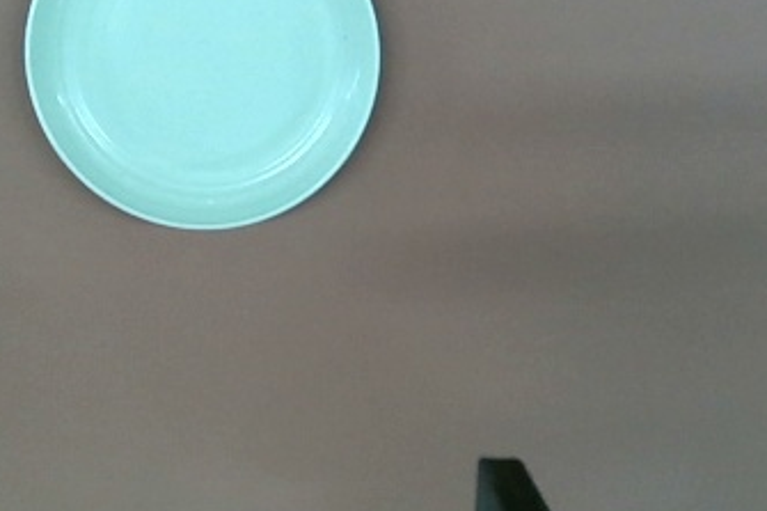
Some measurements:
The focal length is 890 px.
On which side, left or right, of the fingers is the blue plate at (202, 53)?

Left.

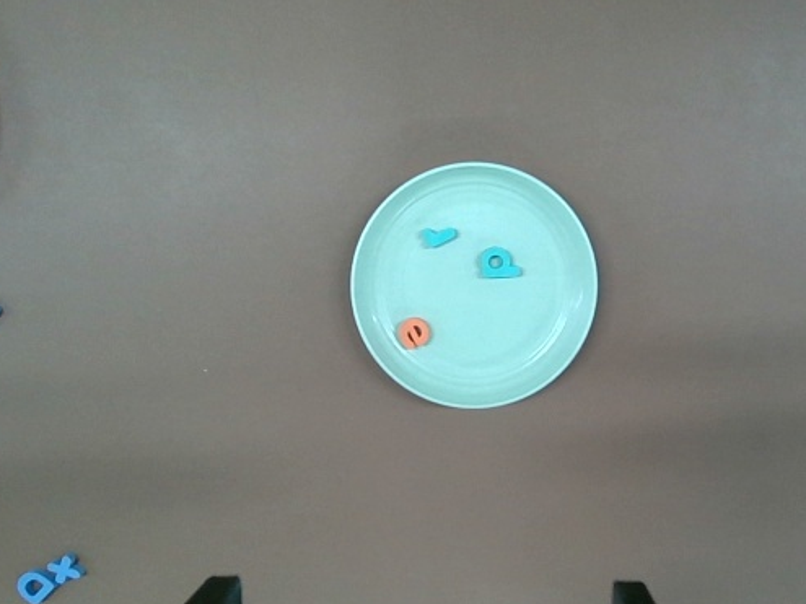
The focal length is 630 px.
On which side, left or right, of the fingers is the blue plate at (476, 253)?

Right.

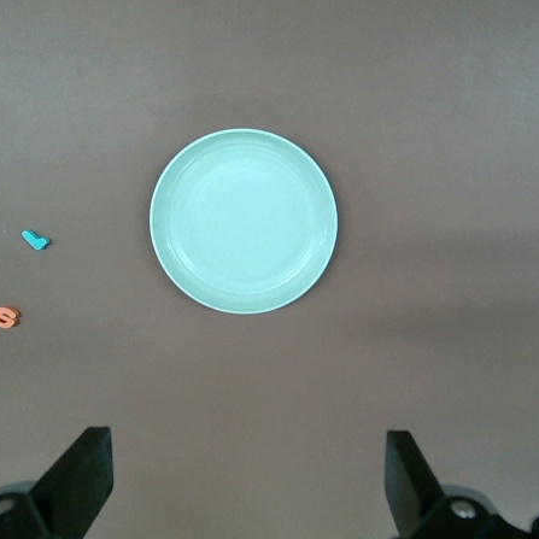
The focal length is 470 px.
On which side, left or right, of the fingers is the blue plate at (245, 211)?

Left.

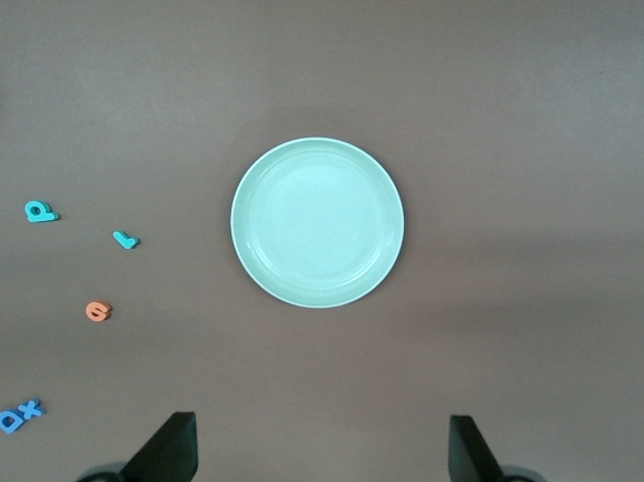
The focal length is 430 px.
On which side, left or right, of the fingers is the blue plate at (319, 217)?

Left.

